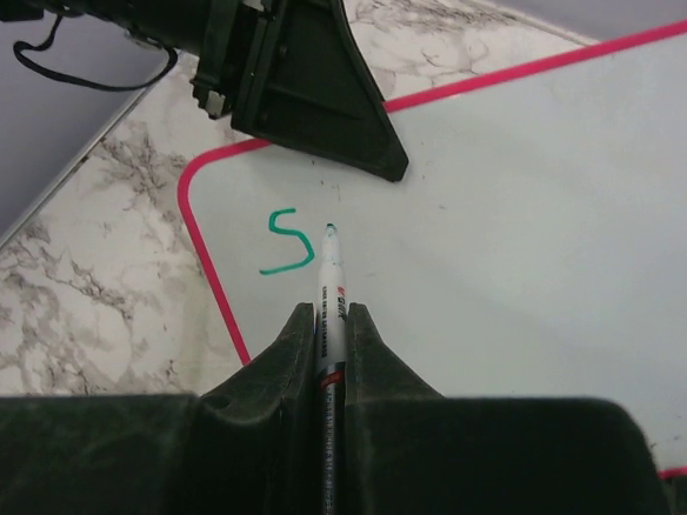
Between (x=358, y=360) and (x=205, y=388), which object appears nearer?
(x=358, y=360)

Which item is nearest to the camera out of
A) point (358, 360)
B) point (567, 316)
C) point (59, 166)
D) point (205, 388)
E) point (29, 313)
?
point (358, 360)

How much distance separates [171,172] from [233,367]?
22.5 centimetres

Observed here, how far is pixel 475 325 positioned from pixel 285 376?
7.55 inches

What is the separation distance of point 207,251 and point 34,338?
32.3 centimetres

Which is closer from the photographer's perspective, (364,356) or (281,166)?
(364,356)

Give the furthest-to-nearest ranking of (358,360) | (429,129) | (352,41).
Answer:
(429,129)
(352,41)
(358,360)

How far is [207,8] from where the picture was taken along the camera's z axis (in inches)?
7.48

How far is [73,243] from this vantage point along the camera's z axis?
1.604ft

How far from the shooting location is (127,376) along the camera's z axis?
0.425 m

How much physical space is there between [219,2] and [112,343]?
14.17 inches

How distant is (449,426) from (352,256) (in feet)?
0.710

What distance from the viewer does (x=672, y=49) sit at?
208mm

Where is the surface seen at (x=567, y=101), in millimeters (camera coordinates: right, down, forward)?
(109, -76, 219)

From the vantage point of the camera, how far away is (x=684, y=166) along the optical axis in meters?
0.227

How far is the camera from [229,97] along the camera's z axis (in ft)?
0.653

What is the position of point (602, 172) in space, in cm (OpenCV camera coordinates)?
(13.2, -4.3, 22.9)

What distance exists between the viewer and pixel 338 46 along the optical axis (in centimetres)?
20.4

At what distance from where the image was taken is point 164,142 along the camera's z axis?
51.2cm

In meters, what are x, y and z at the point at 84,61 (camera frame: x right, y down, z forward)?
(-0.292, -0.220, 0.520)

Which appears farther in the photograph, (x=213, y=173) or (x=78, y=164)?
(x=78, y=164)

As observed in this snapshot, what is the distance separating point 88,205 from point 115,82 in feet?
0.531

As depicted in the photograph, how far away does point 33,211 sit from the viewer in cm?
53.1
